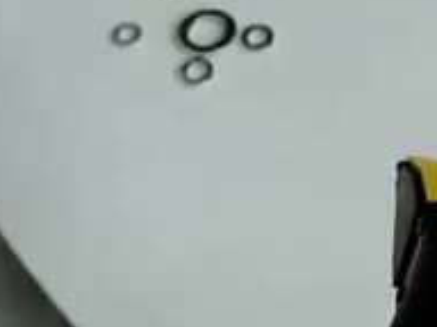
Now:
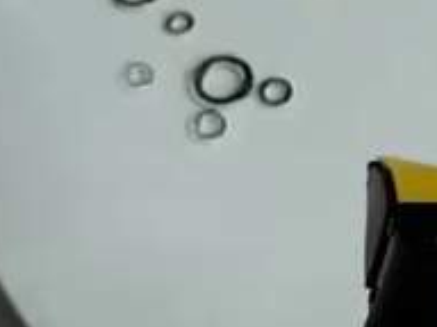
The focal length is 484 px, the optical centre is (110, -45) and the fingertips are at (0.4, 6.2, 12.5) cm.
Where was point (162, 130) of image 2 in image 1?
[150, 79]
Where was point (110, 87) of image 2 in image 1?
[99, 47]
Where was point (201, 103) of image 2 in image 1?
[188, 52]
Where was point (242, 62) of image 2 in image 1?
[224, 14]
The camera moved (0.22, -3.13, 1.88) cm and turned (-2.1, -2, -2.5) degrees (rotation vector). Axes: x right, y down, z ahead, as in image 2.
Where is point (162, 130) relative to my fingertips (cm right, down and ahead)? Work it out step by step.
Same point in image 1: (150, 79)
Lens distortion: too large to triangulate
Depth ≈ 24.0 cm
Right of the camera ≈ 2.7 cm
Down from the camera ≈ 9.2 cm
Offset = (right, down, depth) − fingertips = (2.7, 9.2, 24.0) − (0.4, 6.2, 12.5) = (2.3, 3.0, 11.5) cm
Between the fingers? no
